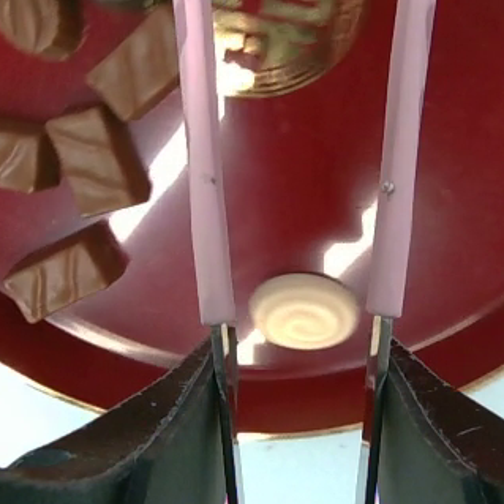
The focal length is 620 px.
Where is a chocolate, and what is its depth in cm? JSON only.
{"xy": [307, 310], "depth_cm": 21.6}
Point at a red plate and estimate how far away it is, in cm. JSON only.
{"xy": [457, 234], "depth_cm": 22.1}
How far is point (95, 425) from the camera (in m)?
0.09
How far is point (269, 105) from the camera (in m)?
0.20
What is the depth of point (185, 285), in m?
0.23
